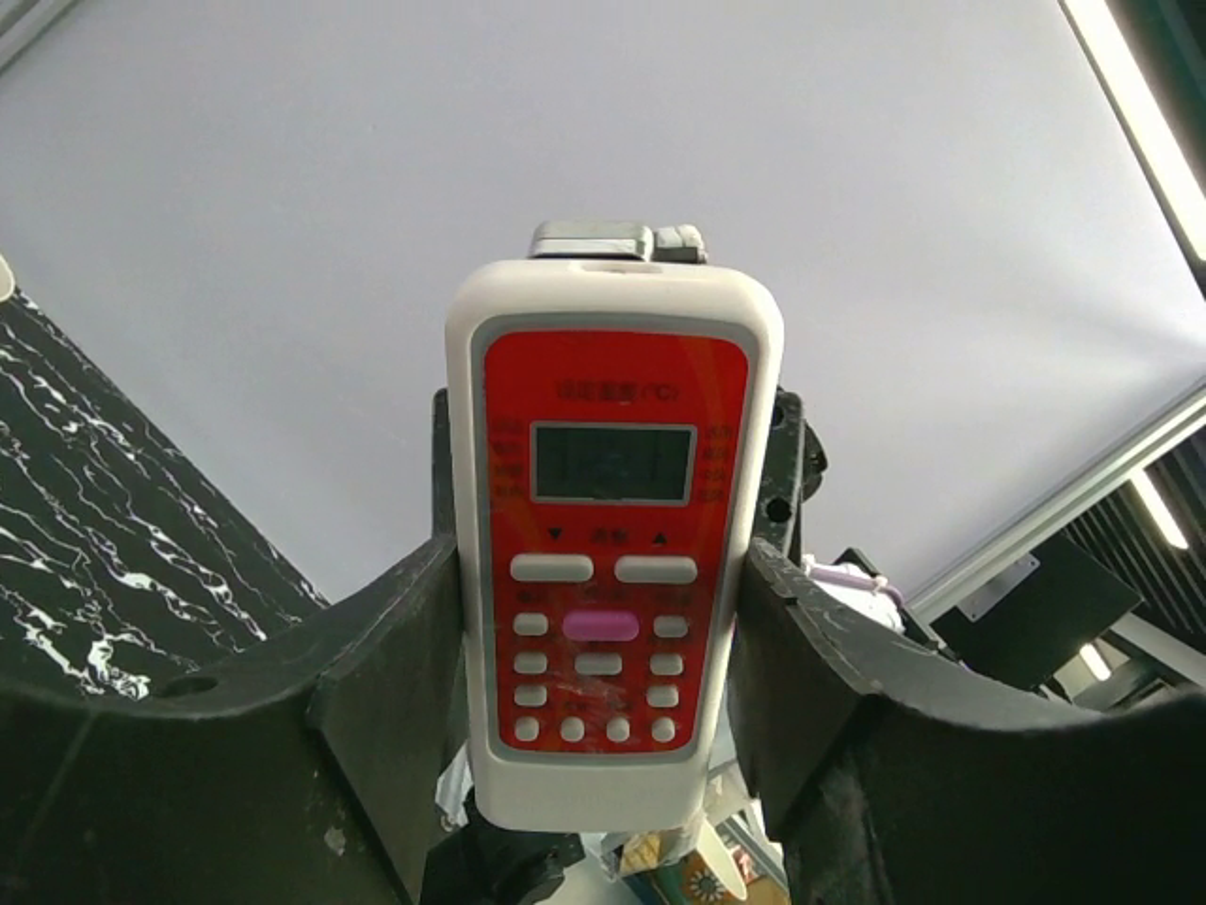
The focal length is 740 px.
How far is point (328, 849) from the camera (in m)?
0.077
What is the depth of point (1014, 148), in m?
0.750
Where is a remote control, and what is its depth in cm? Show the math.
Position in the image: (613, 547)
Edge pixels: (456, 529), (750, 529)
Size in the image = 750 - 456 = 294 px
Real size ~ 5.3 cm
Distance = focal length * real size / size in the image = 740 * 5.3 / 294 = 13.3 cm
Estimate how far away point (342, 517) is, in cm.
78.9
